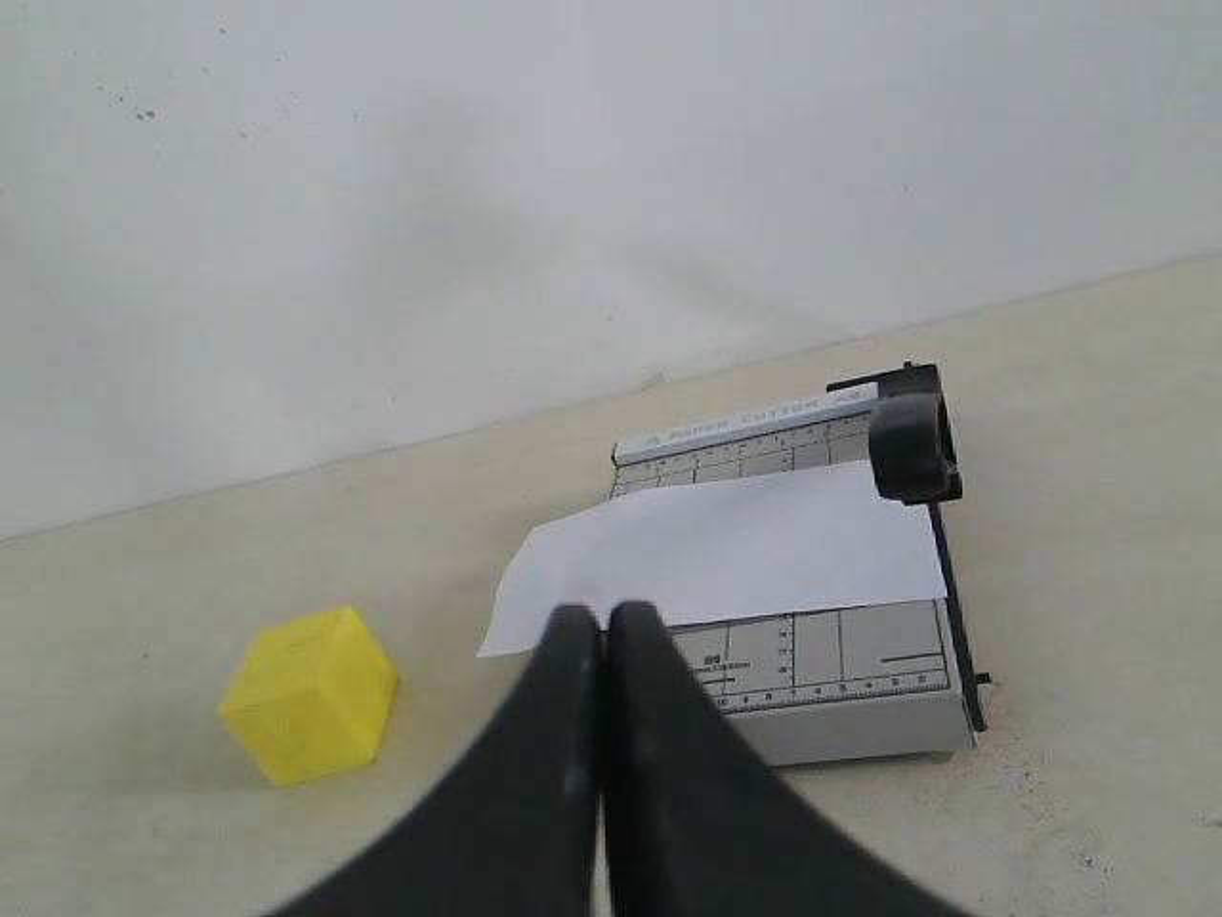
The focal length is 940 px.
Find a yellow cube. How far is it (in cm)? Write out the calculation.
Position in the image: (312, 688)
Edge pixels: (227, 725), (396, 671)
Size in the image = sqrt((396 - 227)**2 + (725 - 671)**2) = 177 px
Actual size ~ 9.2 cm
Depth = focal length * actual size / size in the image = 940 * 9.2 / 177 = 48.9 cm
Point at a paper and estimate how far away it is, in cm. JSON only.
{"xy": [808, 539], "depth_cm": 45.3}
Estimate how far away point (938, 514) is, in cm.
43.4
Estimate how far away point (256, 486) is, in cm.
88.2
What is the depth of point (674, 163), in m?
0.634
